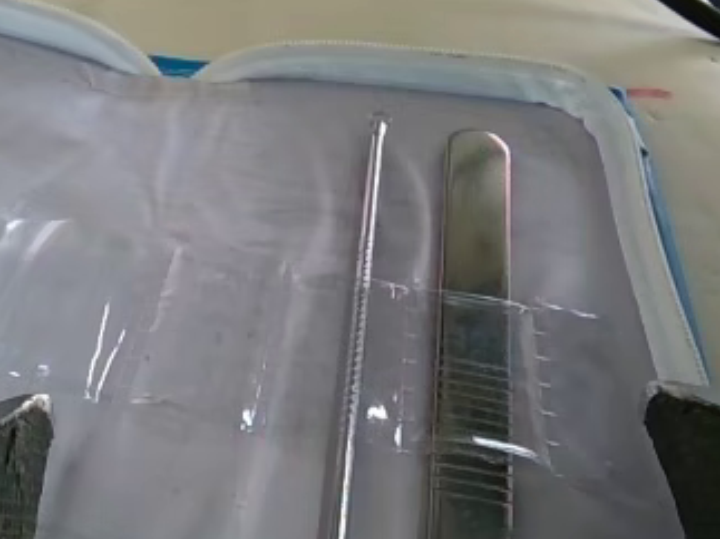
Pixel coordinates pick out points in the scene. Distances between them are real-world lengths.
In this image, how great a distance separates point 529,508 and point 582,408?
19 mm

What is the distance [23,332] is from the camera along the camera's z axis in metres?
0.117

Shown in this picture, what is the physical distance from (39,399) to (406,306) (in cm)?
5.4

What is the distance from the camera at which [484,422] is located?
0.112m

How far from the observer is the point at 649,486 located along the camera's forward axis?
107 millimetres

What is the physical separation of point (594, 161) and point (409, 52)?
0.140ft

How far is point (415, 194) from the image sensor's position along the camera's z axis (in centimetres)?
14.9

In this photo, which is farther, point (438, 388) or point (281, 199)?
point (281, 199)

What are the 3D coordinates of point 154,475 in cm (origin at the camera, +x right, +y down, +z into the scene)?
(-2.5, 2.5, 10.2)

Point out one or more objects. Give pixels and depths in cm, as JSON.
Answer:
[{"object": "thin probe", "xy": [348, 444], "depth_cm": 10.8}]

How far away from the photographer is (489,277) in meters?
0.134

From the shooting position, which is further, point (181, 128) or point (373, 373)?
point (181, 128)

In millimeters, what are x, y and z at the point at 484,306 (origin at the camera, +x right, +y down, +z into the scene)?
(18, 5, 129)

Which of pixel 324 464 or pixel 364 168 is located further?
pixel 364 168

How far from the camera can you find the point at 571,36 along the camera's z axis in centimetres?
22.0

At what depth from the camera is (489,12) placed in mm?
228

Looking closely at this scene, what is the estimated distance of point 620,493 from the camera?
106 millimetres

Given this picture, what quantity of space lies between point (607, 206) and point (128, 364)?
0.281ft
